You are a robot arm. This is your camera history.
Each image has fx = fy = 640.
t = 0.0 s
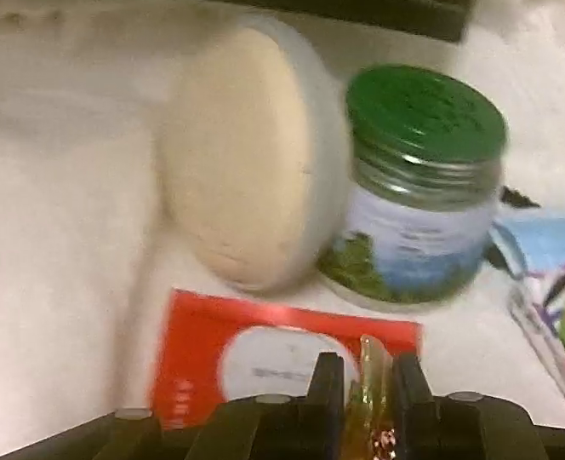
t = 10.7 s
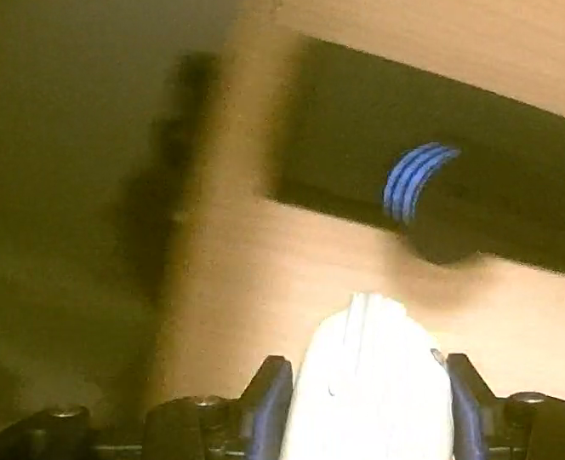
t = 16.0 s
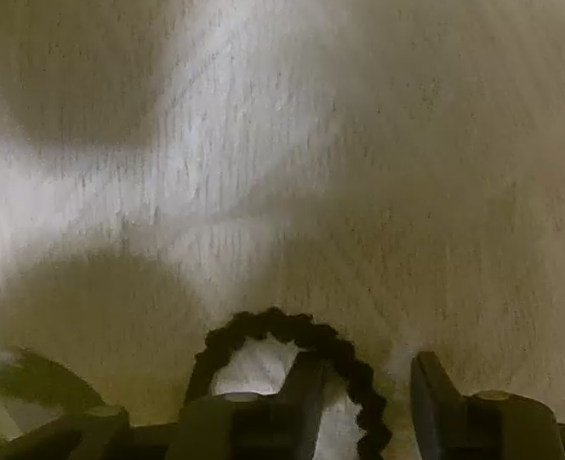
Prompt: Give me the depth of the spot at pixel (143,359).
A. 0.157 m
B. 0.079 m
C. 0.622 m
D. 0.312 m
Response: A. 0.157 m

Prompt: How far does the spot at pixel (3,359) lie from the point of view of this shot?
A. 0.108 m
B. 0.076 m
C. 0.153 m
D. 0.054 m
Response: C. 0.153 m

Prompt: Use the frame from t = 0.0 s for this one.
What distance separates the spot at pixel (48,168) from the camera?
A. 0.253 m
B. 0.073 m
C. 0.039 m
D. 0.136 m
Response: A. 0.253 m

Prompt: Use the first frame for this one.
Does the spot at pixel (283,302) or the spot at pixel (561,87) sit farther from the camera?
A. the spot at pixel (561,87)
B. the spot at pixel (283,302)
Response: A. the spot at pixel (561,87)

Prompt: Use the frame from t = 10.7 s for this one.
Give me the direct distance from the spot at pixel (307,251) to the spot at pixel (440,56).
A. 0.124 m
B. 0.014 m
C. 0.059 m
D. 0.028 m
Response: A. 0.124 m

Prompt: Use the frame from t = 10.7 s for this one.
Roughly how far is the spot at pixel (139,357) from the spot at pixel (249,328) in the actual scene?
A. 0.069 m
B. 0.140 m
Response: B. 0.140 m

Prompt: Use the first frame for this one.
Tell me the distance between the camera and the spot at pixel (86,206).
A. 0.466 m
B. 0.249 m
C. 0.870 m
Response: B. 0.249 m

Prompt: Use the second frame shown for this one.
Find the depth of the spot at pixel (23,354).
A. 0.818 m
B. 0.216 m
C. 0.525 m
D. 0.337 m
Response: B. 0.216 m

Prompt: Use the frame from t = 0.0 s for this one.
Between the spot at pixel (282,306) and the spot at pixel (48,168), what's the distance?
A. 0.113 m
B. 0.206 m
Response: A. 0.113 m

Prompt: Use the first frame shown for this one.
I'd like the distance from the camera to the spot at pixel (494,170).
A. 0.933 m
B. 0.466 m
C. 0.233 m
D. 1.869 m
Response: C. 0.233 m

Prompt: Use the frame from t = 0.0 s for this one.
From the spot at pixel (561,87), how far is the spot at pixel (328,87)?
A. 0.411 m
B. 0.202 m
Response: B. 0.202 m

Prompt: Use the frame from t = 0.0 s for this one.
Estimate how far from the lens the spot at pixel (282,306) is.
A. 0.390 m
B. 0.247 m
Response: B. 0.247 m

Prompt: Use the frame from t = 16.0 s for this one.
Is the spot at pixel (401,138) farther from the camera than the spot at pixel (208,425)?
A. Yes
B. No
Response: A. Yes

